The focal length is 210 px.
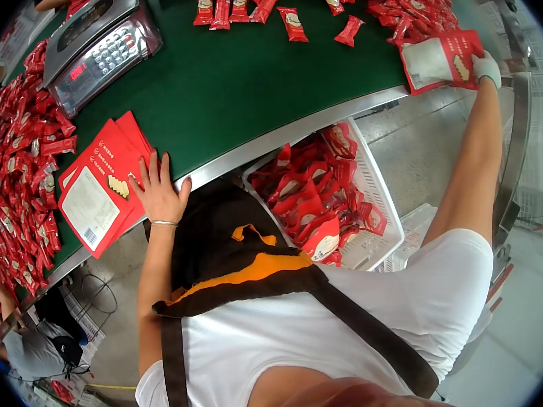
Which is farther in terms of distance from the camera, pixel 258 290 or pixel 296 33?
pixel 296 33

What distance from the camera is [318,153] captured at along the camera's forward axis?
89.1cm

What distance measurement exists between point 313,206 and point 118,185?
24.55 inches

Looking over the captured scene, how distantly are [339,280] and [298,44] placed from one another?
1.690ft

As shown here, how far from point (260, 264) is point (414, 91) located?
632 millimetres

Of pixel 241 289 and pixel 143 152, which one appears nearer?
pixel 241 289

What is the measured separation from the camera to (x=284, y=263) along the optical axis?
0.258 m

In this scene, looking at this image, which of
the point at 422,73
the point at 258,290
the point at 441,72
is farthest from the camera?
the point at 422,73

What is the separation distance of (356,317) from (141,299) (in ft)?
1.226

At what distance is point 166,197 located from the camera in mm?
384

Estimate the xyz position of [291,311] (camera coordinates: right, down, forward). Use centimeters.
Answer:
(2.0, 10.9, 19.1)

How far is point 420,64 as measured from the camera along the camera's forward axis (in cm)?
36.7

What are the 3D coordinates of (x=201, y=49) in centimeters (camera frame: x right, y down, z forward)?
(-16.3, -35.8, 36.7)

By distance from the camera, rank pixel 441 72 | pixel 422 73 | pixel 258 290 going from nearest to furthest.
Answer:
pixel 258 290 < pixel 441 72 < pixel 422 73

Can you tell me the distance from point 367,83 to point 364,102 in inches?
4.39

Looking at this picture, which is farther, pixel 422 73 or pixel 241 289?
pixel 422 73

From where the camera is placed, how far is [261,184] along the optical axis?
75.4 centimetres

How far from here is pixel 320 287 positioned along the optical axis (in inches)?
8.25

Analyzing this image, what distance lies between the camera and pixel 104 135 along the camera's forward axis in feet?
1.157

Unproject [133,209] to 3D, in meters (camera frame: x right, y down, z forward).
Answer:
(-0.316, 0.014, 0.400)

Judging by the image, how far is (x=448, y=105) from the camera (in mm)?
1177

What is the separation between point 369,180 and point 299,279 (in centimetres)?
76.1

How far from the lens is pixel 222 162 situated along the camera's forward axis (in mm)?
427
